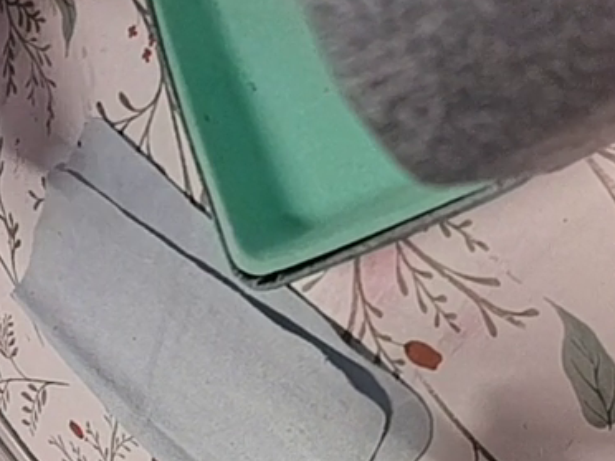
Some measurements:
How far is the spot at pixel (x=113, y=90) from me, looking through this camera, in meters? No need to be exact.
0.16 meters, roughly.

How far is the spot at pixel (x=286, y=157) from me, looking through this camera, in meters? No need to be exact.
0.12 meters, roughly.

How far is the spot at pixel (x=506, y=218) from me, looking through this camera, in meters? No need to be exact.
0.10 meters, roughly.

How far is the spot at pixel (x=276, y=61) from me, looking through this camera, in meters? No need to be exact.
0.12 meters, roughly.

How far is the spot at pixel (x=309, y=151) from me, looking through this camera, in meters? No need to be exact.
0.12 meters, roughly.

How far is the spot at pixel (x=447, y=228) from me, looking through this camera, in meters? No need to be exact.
0.11 meters, roughly.

